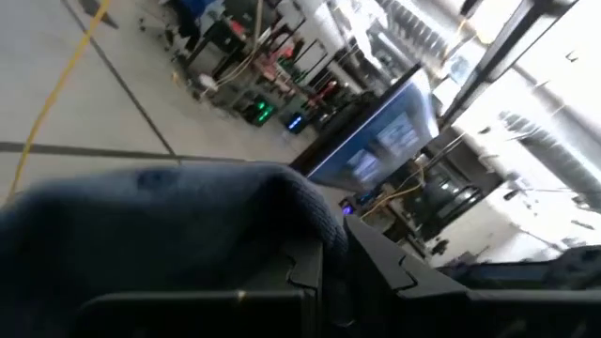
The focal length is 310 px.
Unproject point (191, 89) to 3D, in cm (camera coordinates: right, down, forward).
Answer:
(-147.6, -108.9, 400.3)

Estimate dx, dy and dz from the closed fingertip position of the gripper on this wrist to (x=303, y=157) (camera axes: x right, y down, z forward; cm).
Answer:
(-0.8, -6.2, 76.6)

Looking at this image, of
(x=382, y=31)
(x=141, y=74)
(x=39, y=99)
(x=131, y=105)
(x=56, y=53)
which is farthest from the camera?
(x=382, y=31)

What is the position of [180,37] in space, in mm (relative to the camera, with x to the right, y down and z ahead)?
(-1749, -1935, 4326)

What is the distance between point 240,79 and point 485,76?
317.9 cm

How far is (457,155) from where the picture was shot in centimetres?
468.0

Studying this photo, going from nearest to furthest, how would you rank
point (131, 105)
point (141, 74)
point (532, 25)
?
point (532, 25)
point (131, 105)
point (141, 74)

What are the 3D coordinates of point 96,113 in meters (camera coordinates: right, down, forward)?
(-1.580, -0.451, 2.303)

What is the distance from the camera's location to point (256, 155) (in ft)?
13.563

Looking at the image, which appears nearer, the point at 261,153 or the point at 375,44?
the point at 261,153

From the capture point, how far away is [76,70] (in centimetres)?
248.4

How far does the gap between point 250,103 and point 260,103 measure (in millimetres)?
176

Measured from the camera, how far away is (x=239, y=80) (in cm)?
447.5

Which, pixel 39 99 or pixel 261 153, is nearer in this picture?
pixel 39 99

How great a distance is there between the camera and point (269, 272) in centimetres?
6.5

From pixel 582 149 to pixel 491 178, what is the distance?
1214 mm

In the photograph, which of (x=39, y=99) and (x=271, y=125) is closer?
(x=39, y=99)

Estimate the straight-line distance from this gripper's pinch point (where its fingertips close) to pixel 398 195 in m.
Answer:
3.404

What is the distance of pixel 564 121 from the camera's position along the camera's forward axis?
348.2 centimetres

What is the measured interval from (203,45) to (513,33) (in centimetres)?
367.3

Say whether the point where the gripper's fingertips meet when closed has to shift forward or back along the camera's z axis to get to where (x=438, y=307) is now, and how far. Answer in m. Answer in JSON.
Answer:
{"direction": "back", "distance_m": 0.067}

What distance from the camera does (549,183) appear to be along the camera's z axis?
4195 millimetres

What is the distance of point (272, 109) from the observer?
5.107 metres

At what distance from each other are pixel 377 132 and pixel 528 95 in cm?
378.5

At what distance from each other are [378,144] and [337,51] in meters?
4.862

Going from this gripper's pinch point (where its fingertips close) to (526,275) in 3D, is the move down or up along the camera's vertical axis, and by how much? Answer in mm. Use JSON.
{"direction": "down", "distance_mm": 103}

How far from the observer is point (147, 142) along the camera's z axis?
2.536 meters
